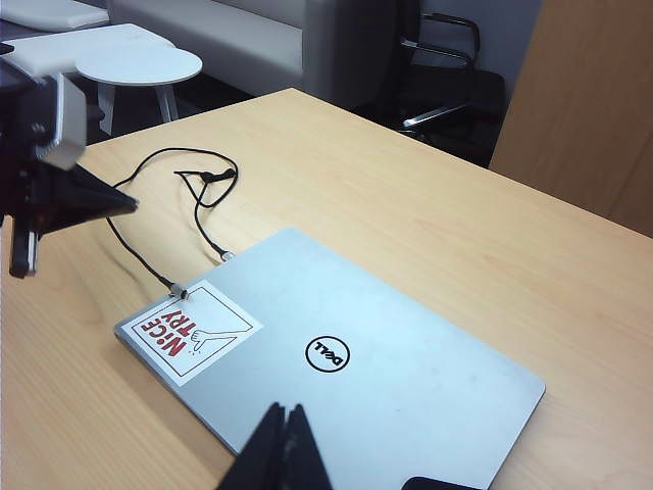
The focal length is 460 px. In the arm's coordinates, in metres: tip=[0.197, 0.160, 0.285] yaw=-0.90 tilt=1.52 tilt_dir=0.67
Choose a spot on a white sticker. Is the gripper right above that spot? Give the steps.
White sticker: at (187, 334)
Where the gripper would land: below the picture
Error right in the picture: about -0.098 m
Error up in the picture: about 0.240 m
Picture right, in the arm's axes = (cos(yaw), sin(yaw)) = (cos(-0.90), sin(-0.90)) = (0.622, -0.783)
Picture up, in the arm's axes = (-sin(yaw), cos(yaw)) = (0.783, 0.622)
Move = error right * picture right + error up * picture up = -0.098 * (0.622, -0.783) + 0.240 * (0.783, 0.622) = (0.127, 0.226) m
New position = tip + move = (0.197, 0.160) + (0.127, 0.226) = (0.324, 0.386) m
Length of the move = sqrt(0.127^2 + 0.226^2) = 0.259 m
Lined up (within 0.02 m)? 0.259 >= 0.02, so no
